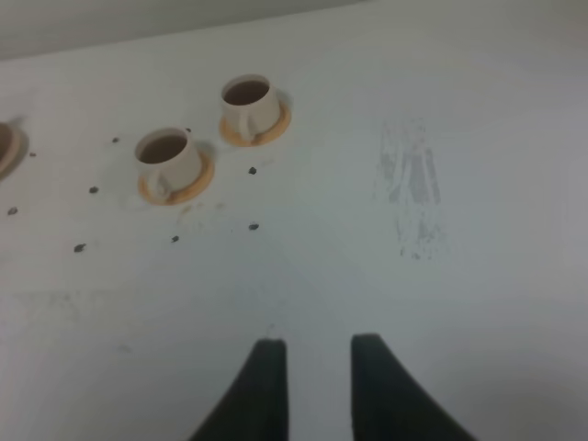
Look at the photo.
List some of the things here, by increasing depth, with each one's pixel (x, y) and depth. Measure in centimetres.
white mug: [168, 160], 49.2 cm
round wooden coaster: [207, 175], 53.8 cm
white mug: [250, 103], 56.5 cm
round wooden coaster: [228, 133], 57.0 cm

